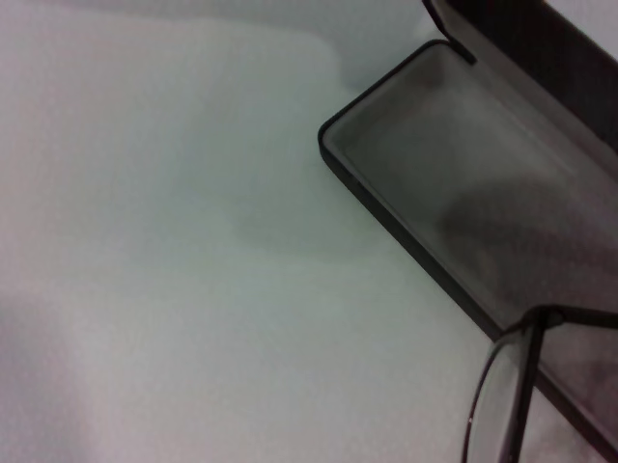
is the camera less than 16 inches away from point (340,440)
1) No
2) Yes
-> 2
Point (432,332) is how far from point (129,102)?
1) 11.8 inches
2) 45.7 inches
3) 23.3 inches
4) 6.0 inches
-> 4
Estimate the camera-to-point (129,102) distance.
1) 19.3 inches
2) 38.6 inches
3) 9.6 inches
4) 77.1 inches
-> 3
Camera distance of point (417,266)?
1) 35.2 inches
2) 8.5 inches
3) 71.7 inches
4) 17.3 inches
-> 2
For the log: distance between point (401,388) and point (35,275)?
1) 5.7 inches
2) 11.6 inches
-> 1
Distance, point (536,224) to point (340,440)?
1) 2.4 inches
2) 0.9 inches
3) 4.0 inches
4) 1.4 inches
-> 3
